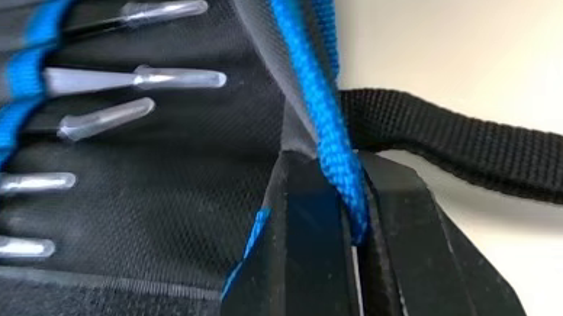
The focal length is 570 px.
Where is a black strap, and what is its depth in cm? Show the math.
Position in the image: (525, 163)
Endpoints: (491, 189), (506, 127)
Size in the image = sqrt((506 - 491)^2 + (189 - 127)^2) = 64 px
Real size ≈ 1.2 cm
Depth = focal length * real size / size in the image = 570 * 1.2 / 64 = 10.7 cm
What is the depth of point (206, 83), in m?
0.14
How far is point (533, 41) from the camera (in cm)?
12.4
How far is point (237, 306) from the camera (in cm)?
6.3
